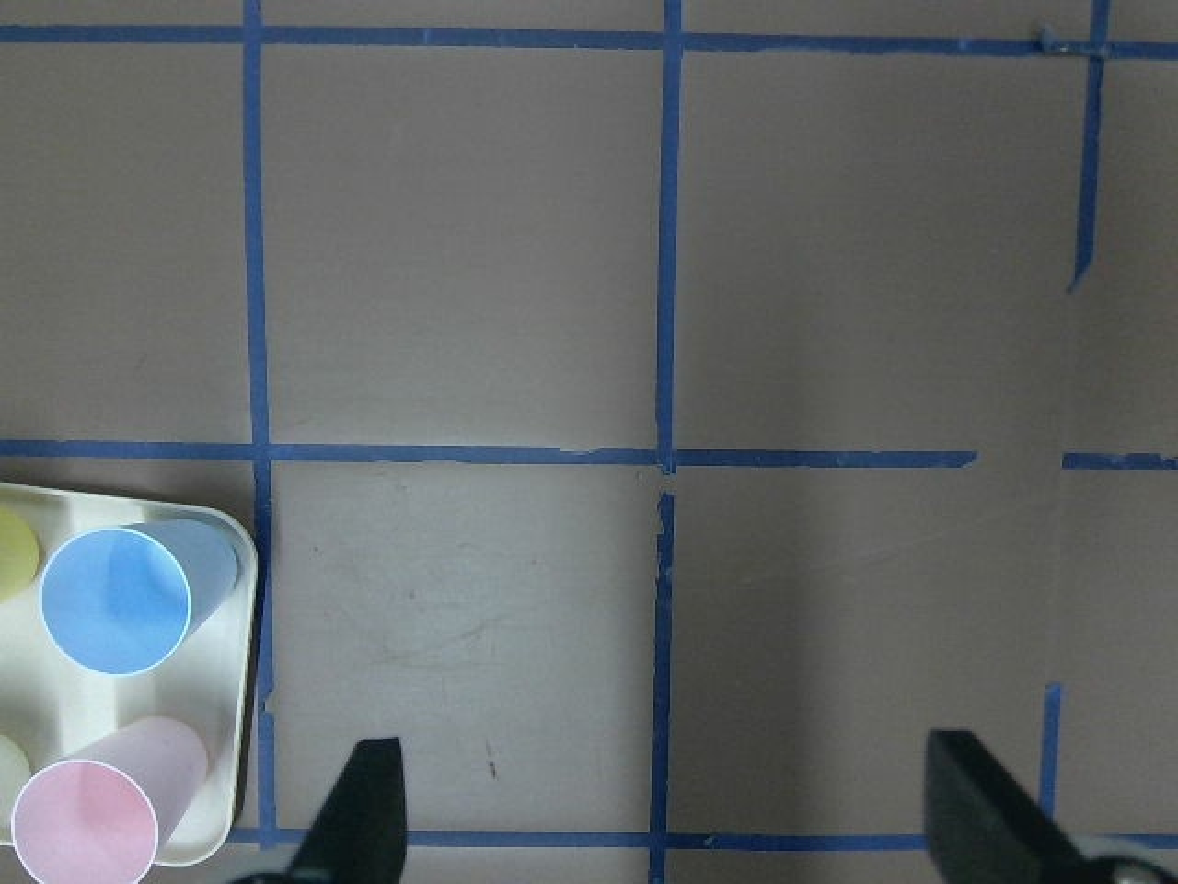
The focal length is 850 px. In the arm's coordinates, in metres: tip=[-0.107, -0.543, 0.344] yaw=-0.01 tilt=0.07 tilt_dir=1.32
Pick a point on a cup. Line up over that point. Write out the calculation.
Cup: at (129, 590)
Spot straight below the gripper: (610, 516)
Offset right in the image ≈ -0.273 m
Offset up in the image ≈ -0.033 m
Image right, in the arm's axes = (cos(yaw), sin(yaw)) = (cos(-0.01), sin(-0.01)) = (1.000, -0.010)
Image up, in the arm's axes = (-sin(yaw), cos(yaw)) = (0.010, 1.000)
Move = offset right × image right + offset up × image up = -0.273 × (1.000, -0.010) + (-0.033) × (0.010, 1.000) = (-0.273, -0.030) m
New position = tip + move = (-0.107, -0.543) + (-0.273, -0.030) = (-0.380, -0.573) m
Length of the move = √((-0.273)² + (-0.030)²) = 0.275 m
Lined up before the move (within 0.02 m)? 0.275 ≥ 0.02, so no
